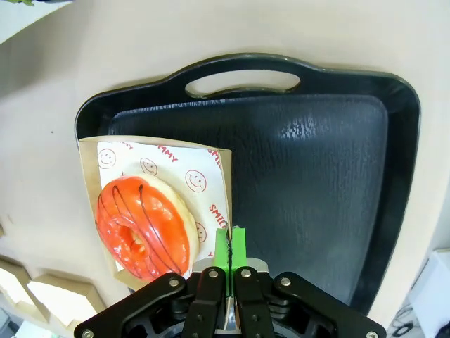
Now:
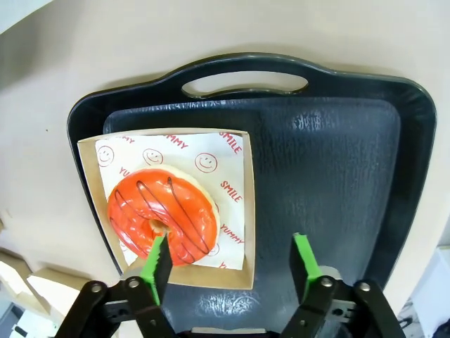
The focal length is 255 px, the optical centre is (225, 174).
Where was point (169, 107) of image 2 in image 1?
[172, 107]
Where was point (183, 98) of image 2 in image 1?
[186, 98]
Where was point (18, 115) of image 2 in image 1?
[23, 118]
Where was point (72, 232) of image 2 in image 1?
[74, 234]
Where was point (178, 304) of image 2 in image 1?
hidden
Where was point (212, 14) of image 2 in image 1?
[212, 21]
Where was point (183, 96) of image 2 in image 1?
[186, 96]
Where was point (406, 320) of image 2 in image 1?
[406, 325]
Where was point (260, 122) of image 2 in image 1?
[257, 119]
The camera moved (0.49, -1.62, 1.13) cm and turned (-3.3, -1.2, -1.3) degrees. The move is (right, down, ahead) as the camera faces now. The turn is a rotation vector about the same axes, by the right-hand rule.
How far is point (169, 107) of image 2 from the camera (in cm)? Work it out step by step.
Match in image 1: (172, 107)
Lens distortion: small
With the camera's turn undone = (172, 107) rotated by (3.3, 1.2, 1.3) degrees = (178, 90)
Parallax in y = 90 − 107 = -17 px
Pixels from centre = 90 − 174 = -84 px
Depth = (focal length × move down − pixels from centre × move ahead) / parallax = (255 × (-1.62) − (-84) × 1.13) / (-17) = (-413.1 − (-94.92)) / (-17) = -318.18 / (-17) = 18.7 cm
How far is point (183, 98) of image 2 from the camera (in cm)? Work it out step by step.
Match in image 1: (186, 98)
Lens distortion: small
With the camera's turn undone = (186, 98) rotated by (3.3, 1.2, 1.3) degrees = (193, 81)
Parallax in y = 81 − 98 = -17 px
Pixels from centre = 81 − 174 = -93 px
Depth = (focal length × move down − pixels from centre × move ahead) / parallax = (255 × (-1.62) − (-93) × 1.13) / (-17) = (-413.1 − (-105.09)) / (-17) = -308.01 / (-17) = 18.1 cm
